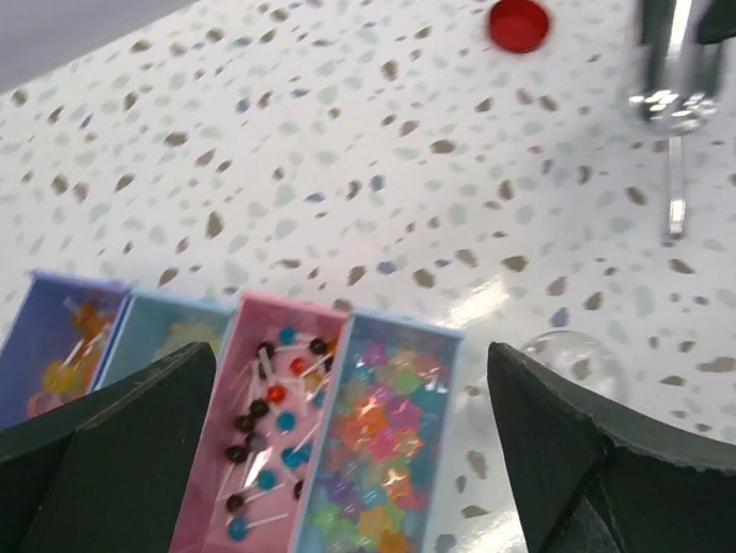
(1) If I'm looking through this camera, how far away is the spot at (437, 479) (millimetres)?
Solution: That's 282 mm.
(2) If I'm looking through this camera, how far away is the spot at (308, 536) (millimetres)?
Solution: That's 327 mm.
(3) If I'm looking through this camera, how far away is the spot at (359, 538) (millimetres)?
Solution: That's 325 mm.
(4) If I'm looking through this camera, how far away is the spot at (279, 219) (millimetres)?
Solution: That's 423 mm.
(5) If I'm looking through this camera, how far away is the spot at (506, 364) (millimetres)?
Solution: That's 130 mm.
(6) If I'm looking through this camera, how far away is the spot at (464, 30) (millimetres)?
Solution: That's 487 mm.
